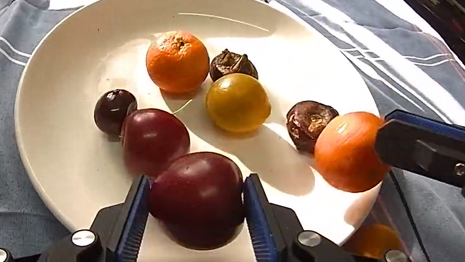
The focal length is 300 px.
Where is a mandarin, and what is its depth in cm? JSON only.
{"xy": [177, 62], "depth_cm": 19.1}
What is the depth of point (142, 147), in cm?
14.9
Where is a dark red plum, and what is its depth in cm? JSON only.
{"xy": [196, 198], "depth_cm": 10.3}
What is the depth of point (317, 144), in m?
0.145
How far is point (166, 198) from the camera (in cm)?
10.5
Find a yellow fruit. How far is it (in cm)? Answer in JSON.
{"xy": [237, 102], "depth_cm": 18.0}
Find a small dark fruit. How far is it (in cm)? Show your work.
Pixel: (114, 111)
Endpoints: (101, 131), (126, 89)
Size in pixels = √((126 - 101)² + (131 - 89)²) = 49 px
Actual size ≈ 2.9 cm
Depth = focal length · actual size / size in pixels = 300 · 2.9 / 49 = 17.8 cm
